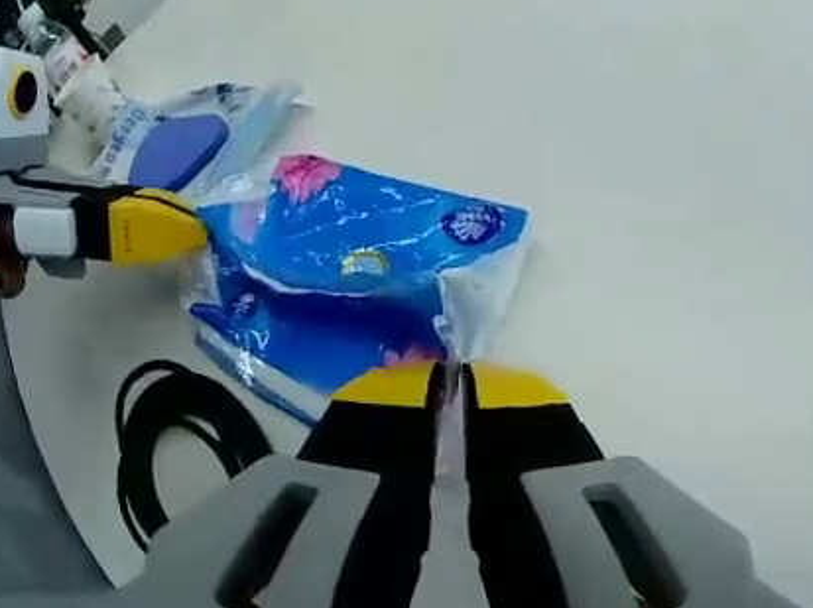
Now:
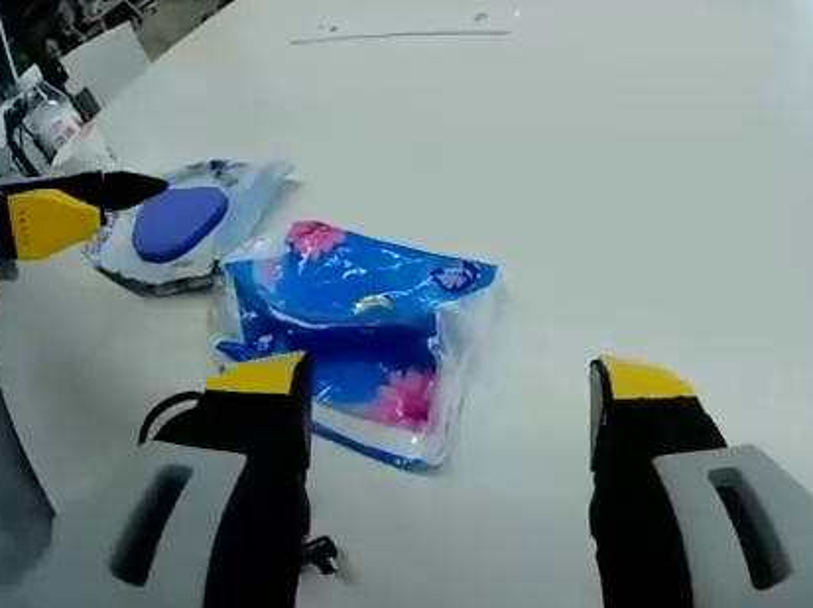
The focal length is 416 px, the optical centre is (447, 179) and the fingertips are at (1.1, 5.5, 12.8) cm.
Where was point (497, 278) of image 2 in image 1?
[526, 229]
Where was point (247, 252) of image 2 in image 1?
[224, 194]
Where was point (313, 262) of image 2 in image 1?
[301, 205]
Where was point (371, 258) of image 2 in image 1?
[369, 199]
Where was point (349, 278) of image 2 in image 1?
[343, 224]
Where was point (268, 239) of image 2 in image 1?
[249, 177]
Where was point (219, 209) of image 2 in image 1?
[217, 140]
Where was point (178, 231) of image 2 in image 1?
[172, 166]
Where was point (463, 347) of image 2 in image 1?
[478, 324]
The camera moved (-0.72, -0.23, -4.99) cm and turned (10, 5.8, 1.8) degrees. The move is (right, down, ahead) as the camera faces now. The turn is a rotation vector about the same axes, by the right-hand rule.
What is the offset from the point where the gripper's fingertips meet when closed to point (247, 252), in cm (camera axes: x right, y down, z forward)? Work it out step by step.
Same point in image 1: (224, 194)
Lens distortion: noticeable, but triangulation still works here
Without the rotation = (224, 194) rotated by (-10, -5.8, -1.8) degrees = (162, 280)
Parallax in x = 162 - 247 = -85 px
Pixels from centre = 162 - 447 = -285 px
Depth = (focal length * move right - pixels from centre * move ahead) / parallax = (416 * (-0.72) - (-285) * (-4.99)) / (-85) = (-299.52 - 1422.15) / (-85) = -1721.67 / (-85) = 20.3 cm
Right of the camera ~ -10.8 cm
Down from the camera ~ 3.9 cm
From the fingertips = (right, down, depth) - fingertips = (-10.8, 3.9, 20.3) - (1.1, 5.5, 12.8) = (-11.9, -1.6, 7.5) cm
Would the fingertips close on that exact spot? no
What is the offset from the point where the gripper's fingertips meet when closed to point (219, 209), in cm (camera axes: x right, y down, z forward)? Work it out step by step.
Same point in image 1: (217, 140)
Lens distortion: noticeable, but triangulation still works here
Without the rotation = (217, 140) rotated by (-10, -5.8, -1.8) degrees = (158, 221)
Parallax in x = 158 - 219 = -61 px
Pixels from centre = 158 - 447 = -289 px
Depth = (focal length * move right - pixels from centre * move ahead) / parallax = (416 * (-0.72) - (-289) * (-4.99)) / (-61) = (-299.52 - 1442.11) / (-61) = -1741.63 / (-61) = 28.6 cm
Right of the camera ~ -17.6 cm
Down from the camera ~ 2.3 cm
From the fingertips = (right, down, depth) - fingertips = (-17.6, 2.3, 28.6) - (1.1, 5.5, 12.8) = (-18.7, -3.2, 15.8) cm
Would the fingertips close on that exact spot? no
